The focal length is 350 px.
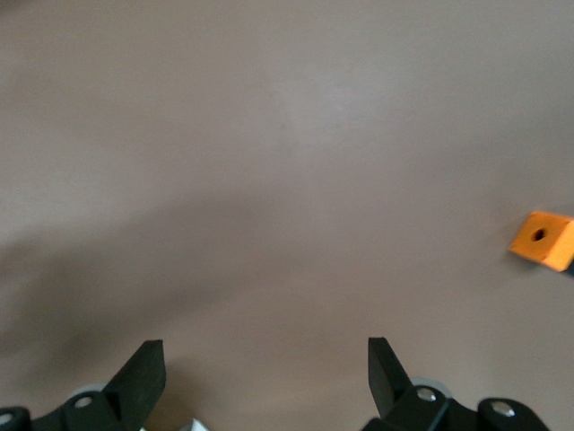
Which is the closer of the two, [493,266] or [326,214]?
[326,214]

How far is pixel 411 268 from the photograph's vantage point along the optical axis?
558 millimetres

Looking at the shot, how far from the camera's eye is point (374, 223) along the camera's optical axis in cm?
54.1

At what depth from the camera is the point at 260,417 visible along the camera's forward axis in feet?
1.928

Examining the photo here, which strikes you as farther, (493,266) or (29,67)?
(493,266)

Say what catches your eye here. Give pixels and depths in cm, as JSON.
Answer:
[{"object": "orange block", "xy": [543, 240], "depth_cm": 50.8}]

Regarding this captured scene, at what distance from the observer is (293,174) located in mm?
519

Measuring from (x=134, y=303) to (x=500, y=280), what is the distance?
59.3 cm

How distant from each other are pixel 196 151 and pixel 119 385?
1.386 feet

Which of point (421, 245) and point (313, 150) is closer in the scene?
point (313, 150)

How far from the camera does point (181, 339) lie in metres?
0.552

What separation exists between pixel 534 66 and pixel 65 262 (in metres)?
0.761

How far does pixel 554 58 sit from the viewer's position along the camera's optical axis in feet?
1.687

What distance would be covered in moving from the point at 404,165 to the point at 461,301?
0.821 feet

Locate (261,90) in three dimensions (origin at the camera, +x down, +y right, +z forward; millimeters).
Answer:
(-181, -39, 494)

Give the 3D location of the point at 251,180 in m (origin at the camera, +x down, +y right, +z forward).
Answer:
(-0.055, -0.056, 0.516)

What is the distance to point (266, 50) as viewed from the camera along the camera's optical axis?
485mm

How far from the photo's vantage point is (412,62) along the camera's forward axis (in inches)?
19.73
